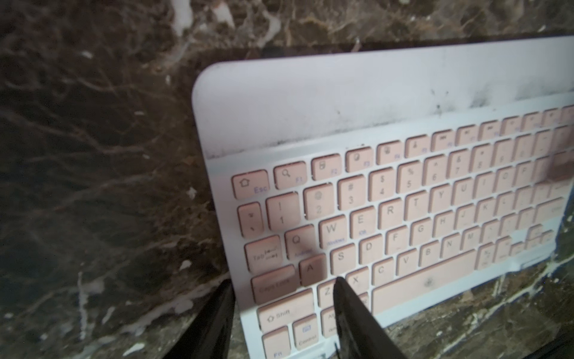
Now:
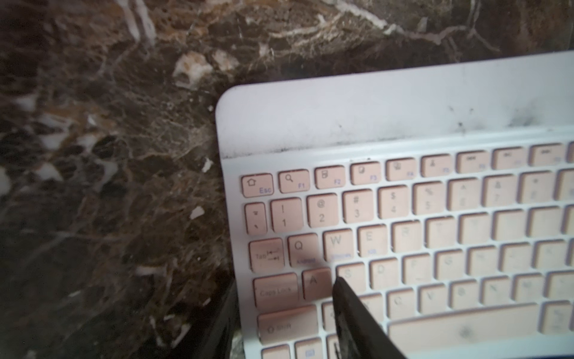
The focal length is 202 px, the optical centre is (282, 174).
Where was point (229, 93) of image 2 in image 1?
moved
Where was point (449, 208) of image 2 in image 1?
moved
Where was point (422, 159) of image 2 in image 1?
moved
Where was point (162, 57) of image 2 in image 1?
out of view
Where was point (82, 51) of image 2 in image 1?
out of view
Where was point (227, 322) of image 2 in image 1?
on the gripper
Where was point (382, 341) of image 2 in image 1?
on the gripper
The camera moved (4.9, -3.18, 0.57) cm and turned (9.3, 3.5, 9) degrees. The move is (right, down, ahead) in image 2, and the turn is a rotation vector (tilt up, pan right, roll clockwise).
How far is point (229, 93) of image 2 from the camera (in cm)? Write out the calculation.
Same point in image 1: it moved, so can't triangulate
Depth by eye ≈ 7.8 cm
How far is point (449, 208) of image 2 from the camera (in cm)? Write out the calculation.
Same point in image 1: it moved, so can't triangulate
Depth by eye ≈ 9.1 cm
